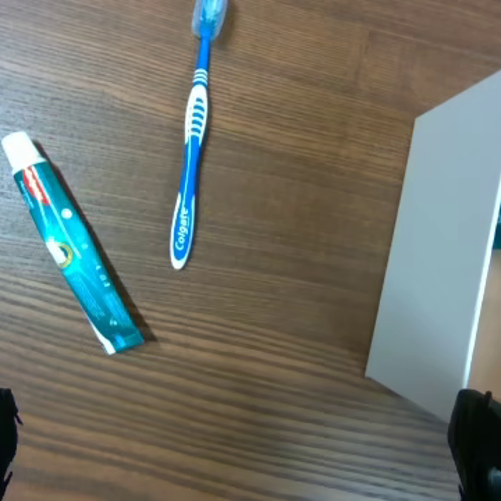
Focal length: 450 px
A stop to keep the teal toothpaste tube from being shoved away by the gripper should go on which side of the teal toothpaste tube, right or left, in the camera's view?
left
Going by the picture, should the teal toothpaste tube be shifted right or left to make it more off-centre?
left
